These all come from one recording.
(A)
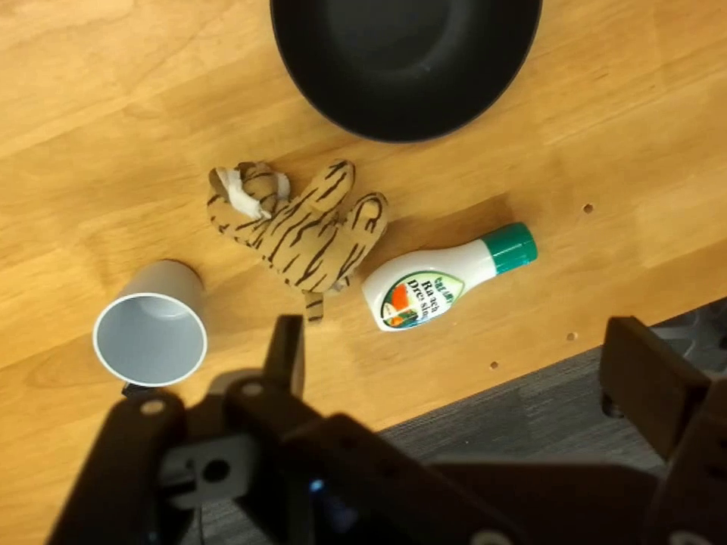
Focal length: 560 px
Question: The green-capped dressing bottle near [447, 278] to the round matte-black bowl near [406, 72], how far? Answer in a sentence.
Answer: In the real scene, the green-capped dressing bottle near [447, 278] and the round matte-black bowl near [406, 72] are separated by 0.165 m, point to point.

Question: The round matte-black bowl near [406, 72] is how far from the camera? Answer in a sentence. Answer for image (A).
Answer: The round matte-black bowl near [406, 72] is at a depth of 0.417 m.

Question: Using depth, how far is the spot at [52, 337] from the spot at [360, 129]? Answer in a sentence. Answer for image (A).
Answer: The direct distance between the spot at [52, 337] and the spot at [360, 129] works out to 0.321 m.

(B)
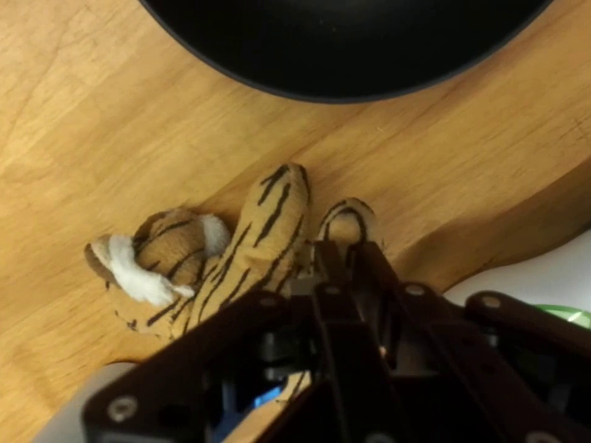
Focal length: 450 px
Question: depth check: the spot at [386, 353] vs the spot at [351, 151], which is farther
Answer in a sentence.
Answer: Comparing the spot at [386, 353] with the spot at [351, 151], the object at greater depth is the spot at [351, 151].

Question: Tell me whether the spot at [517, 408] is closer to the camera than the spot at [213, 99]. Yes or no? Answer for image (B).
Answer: Yes

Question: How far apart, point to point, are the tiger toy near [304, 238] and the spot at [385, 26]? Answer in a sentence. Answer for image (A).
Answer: The Euclidean distance from the tiger toy near [304, 238] to the spot at [385, 26] measures 0.165 m.

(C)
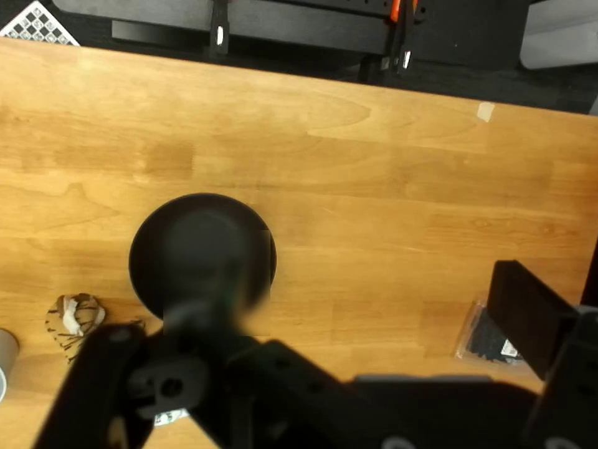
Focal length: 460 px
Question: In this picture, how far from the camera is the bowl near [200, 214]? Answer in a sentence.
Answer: The z-distance from the camera to the bowl near [200, 214] is 0.561 m.

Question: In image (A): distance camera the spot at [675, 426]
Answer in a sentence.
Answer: From the lens, the spot at [675, 426] is about 0.128 m away.

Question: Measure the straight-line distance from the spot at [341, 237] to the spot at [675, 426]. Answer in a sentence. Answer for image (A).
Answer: Going straight from the spot at [341, 237] to the spot at [675, 426] covers 0.286 m.

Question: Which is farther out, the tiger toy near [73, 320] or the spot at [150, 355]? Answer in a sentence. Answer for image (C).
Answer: Between the tiger toy near [73, 320] and the spot at [150, 355], the greater distance from the camera belongs to the tiger toy near [73, 320].

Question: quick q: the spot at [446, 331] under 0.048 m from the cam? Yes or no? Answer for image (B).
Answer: No

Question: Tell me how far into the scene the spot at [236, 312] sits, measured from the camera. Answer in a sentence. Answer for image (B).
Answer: From the look of it, the spot at [236, 312] is 0.115 m from the camera.

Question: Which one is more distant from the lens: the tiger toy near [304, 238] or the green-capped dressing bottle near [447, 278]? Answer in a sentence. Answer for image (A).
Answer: Of the tiger toy near [304, 238] and the green-capped dressing bottle near [447, 278], the one with the larger depth is the green-capped dressing bottle.

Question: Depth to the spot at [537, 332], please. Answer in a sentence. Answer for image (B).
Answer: The estimated depth of the spot at [537, 332] from the camera is 0.112 m.

